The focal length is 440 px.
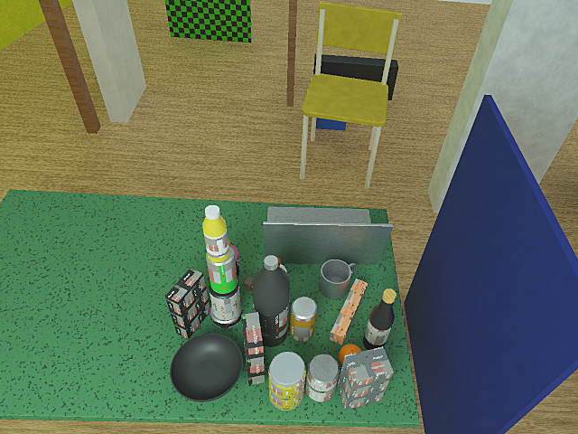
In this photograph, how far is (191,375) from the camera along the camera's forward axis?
3.600 ft

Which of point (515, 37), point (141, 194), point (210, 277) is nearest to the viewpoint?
point (210, 277)

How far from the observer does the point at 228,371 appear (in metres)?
1.10

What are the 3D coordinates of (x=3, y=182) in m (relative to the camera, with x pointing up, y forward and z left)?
(0.185, 2.459, 1.525)

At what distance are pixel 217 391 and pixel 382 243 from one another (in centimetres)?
58.8

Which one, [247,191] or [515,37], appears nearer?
[515,37]

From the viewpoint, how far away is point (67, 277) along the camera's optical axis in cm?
130.1

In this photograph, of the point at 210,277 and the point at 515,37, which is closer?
the point at 210,277

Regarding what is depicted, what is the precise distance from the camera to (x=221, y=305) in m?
1.11

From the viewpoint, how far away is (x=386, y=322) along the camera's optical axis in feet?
3.43

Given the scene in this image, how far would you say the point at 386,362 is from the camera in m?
0.95

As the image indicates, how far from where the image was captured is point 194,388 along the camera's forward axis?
3.527ft

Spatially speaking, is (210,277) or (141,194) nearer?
(210,277)

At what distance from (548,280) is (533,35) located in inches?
49.03

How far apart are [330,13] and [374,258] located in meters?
1.49

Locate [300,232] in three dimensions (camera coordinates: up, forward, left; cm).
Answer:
(-4.4, 119.8, -3.2)

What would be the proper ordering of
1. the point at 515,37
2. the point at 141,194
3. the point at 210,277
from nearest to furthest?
the point at 210,277
the point at 515,37
the point at 141,194

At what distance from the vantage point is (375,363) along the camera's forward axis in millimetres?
953

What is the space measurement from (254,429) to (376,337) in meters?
0.76

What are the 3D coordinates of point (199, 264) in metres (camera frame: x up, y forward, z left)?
(-0.144, 1.342, 0.270)

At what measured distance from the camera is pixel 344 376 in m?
1.00

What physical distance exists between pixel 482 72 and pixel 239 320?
1.45 meters

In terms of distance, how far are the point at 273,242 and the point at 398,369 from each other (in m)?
0.48
